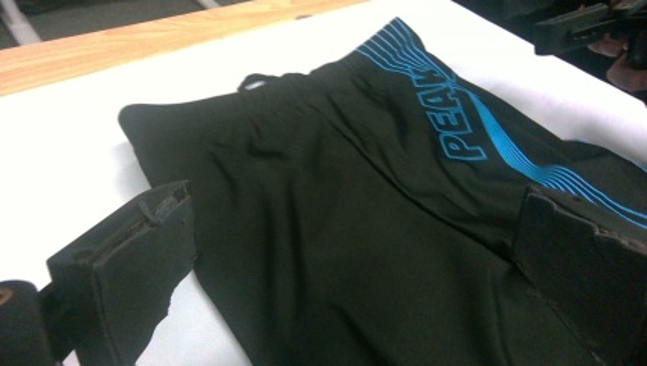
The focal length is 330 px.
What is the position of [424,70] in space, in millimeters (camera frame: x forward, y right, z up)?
(367, 112, 125)

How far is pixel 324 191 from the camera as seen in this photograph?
0.770ft

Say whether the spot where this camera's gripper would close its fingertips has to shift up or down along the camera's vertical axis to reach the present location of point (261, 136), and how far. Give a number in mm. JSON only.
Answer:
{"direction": "up", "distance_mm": 43}

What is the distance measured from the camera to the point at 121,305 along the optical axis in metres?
0.059

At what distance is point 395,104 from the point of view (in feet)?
1.052

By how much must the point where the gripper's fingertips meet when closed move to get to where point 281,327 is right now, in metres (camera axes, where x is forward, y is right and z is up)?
(0.059, -0.032, -0.068)

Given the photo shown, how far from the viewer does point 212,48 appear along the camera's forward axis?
325 millimetres

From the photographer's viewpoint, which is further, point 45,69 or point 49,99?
point 45,69

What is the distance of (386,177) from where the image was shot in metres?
0.255

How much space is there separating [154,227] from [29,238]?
172 mm

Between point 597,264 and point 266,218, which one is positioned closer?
point 597,264

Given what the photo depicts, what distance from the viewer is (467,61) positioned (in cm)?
40.9

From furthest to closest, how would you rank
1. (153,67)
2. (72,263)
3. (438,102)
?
(438,102) → (153,67) → (72,263)

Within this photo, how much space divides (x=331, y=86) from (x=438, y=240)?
0.561 feet

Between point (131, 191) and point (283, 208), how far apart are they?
97 mm

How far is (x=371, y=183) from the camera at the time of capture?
0.810ft

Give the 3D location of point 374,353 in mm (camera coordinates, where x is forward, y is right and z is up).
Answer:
(174, 27, -90)

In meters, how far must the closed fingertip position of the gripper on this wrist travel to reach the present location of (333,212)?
0.112

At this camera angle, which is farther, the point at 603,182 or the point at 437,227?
the point at 603,182

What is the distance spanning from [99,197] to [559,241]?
9.18 inches

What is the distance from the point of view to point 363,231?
220 millimetres

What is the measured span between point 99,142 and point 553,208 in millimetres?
265

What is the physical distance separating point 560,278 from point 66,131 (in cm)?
29.0

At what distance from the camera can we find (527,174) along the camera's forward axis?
286mm

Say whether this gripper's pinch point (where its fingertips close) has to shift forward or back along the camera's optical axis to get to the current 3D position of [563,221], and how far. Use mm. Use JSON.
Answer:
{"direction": "back", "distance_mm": 42}

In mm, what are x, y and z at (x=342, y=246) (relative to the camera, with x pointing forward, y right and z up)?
(210, 12, -40)

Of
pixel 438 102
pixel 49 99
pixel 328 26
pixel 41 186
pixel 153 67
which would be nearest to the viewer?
pixel 41 186
